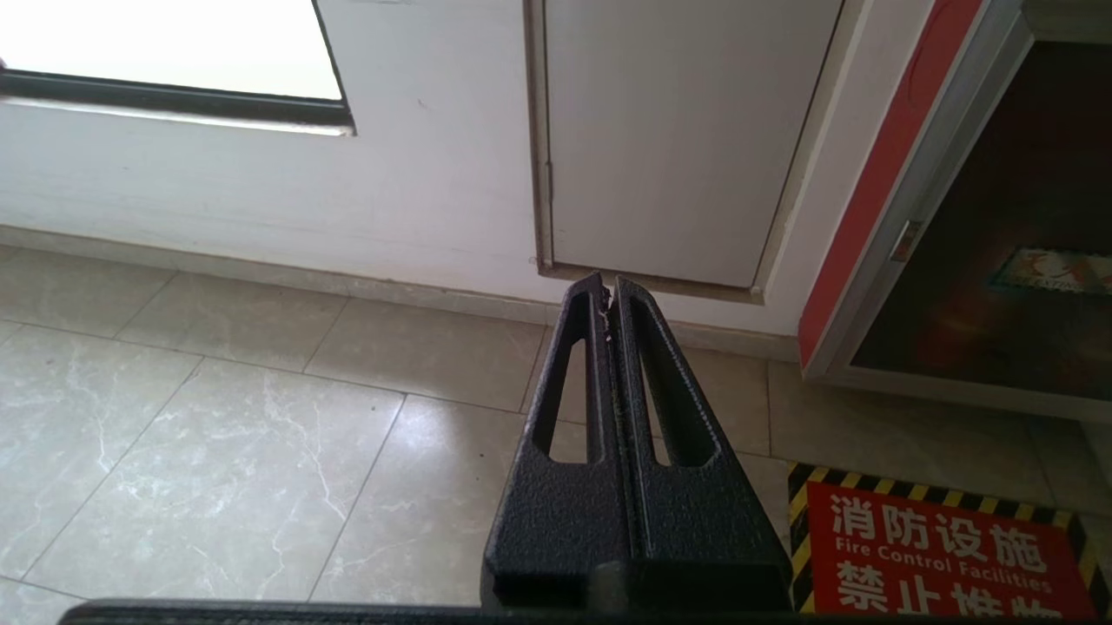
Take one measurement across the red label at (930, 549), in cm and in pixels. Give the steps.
Actual size ≈ 52.0 cm
Endpoints: (811, 547), (1072, 552)
Size in pixels = √((1072 − 811)² + (552 − 547)²) = 261 px
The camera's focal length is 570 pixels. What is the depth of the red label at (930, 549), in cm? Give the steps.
Depth = focal length × actual size / size in pixels = 570 × 52.0 / 261 = 113.6 cm
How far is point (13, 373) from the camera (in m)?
1.48
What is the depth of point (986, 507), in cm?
118.6
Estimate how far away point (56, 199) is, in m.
1.60
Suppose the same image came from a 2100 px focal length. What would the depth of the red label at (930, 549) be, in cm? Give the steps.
Depth = focal length × actual size / size in pixels = 2100 × 52.0 / 261 = 418.4 cm
